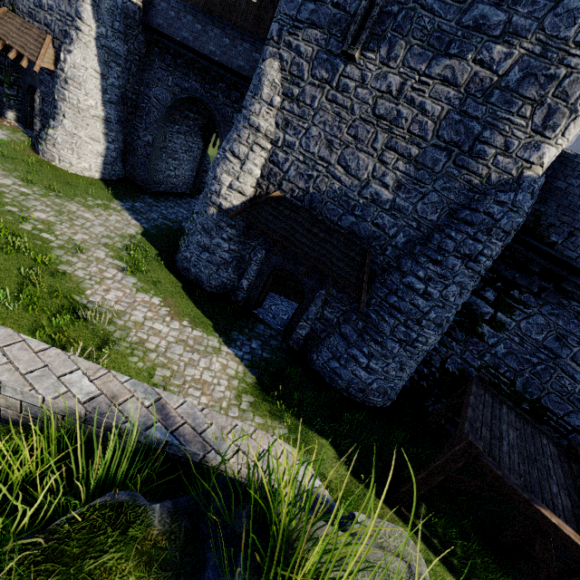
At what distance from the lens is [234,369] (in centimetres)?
1020

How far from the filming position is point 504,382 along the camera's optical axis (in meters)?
10.8

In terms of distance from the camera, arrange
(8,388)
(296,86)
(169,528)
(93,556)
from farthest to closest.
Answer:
1. (296,86)
2. (8,388)
3. (169,528)
4. (93,556)

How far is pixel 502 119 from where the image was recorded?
311 inches

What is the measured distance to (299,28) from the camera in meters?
9.59

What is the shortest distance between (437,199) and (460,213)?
0.80m

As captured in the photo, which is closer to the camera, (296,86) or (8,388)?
(8,388)

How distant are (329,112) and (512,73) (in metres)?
5.03

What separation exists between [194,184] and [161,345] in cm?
1618

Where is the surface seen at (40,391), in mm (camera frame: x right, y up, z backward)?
(-2191, -895, -2545)

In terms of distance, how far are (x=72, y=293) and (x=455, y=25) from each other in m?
14.0

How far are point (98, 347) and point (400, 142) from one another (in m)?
11.1

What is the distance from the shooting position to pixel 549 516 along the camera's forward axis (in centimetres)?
609

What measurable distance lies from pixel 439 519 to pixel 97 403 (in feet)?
32.9

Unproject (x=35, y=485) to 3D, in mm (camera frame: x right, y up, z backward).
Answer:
(-1924, -1478, -2195)

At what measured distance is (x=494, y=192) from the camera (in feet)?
27.3

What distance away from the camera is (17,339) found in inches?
111

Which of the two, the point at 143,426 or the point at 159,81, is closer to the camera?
the point at 143,426

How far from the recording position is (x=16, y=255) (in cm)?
1006

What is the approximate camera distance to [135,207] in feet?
54.4

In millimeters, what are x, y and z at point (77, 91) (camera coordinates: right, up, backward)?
(-10969, 10221, -14969)

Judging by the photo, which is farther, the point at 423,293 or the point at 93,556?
the point at 423,293

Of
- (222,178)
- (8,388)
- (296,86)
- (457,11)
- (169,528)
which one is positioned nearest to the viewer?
(169,528)
